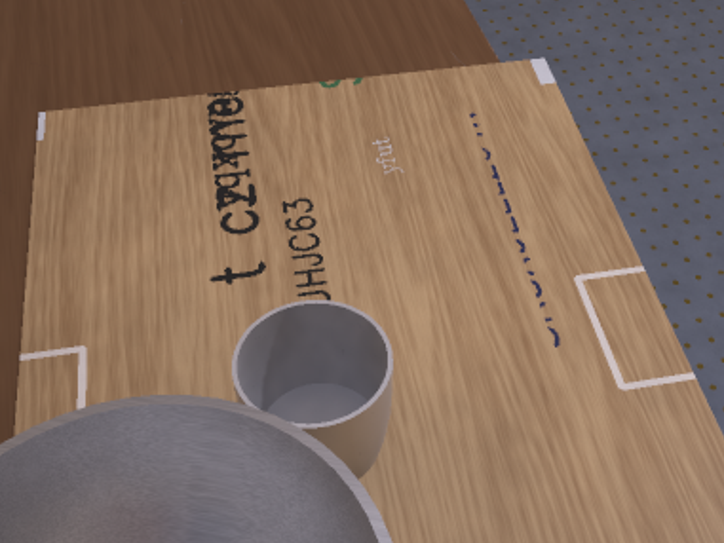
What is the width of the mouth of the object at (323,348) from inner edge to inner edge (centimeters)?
~6.4 cm
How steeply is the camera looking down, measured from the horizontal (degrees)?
~48 deg
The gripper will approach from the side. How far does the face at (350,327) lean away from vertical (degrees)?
~1 deg
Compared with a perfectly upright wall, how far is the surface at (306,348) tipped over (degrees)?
~4 deg
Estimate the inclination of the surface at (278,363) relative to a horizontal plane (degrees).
~85 deg
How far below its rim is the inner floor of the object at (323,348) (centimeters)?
~5.4 cm
